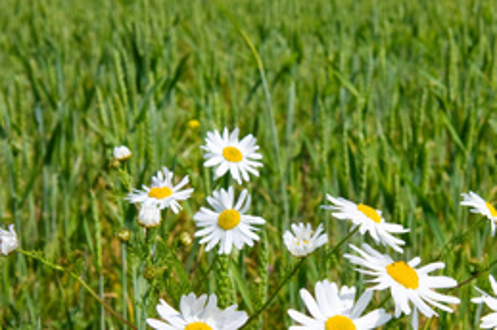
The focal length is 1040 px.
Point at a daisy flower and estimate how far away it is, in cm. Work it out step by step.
Location: (405, 282)
Opposite edges: (344, 256), (457, 304)
Size in pixels = sqrt((457 - 344)**2 + (304 - 256)**2) = 123 px
Physical size ~ 4.3 cm
Depth = focal length * physical size / size in pixels = 1040 * 4.3 / 123 = 36.4 cm
